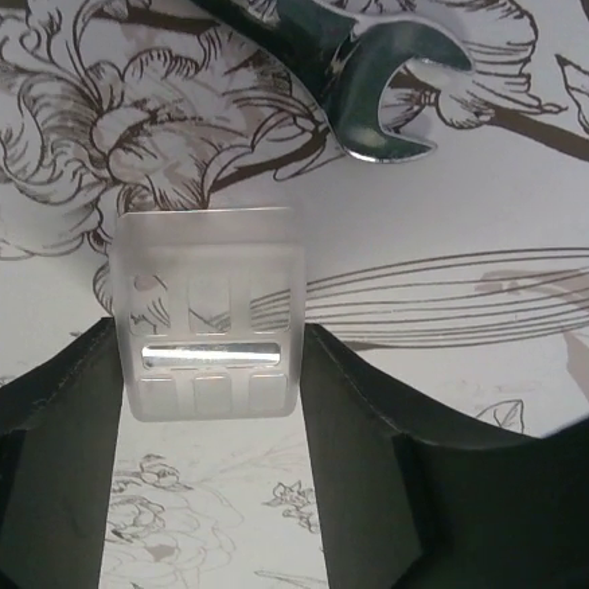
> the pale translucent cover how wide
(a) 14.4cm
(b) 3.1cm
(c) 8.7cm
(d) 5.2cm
(d)
